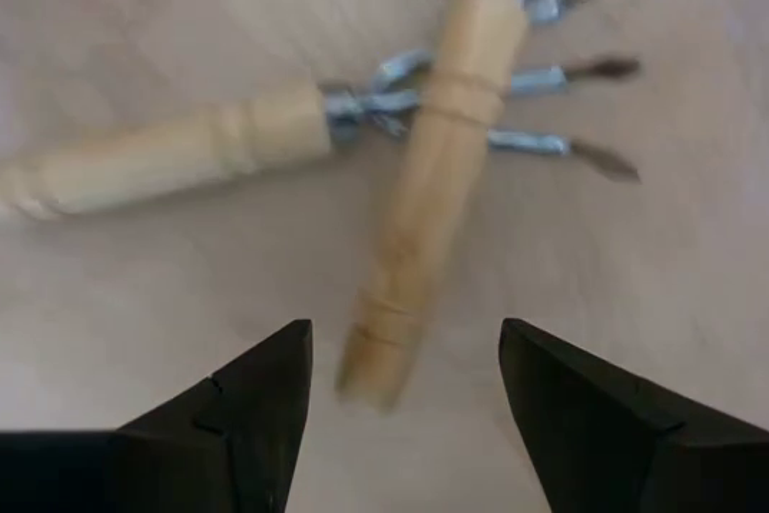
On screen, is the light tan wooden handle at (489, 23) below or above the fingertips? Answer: above
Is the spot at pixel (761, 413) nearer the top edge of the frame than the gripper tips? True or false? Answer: false
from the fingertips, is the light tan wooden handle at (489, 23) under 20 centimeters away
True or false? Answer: true
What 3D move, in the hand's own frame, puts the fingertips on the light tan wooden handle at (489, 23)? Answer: right 1.8 centimeters, up 6.8 centimeters and forward 1.6 centimeters
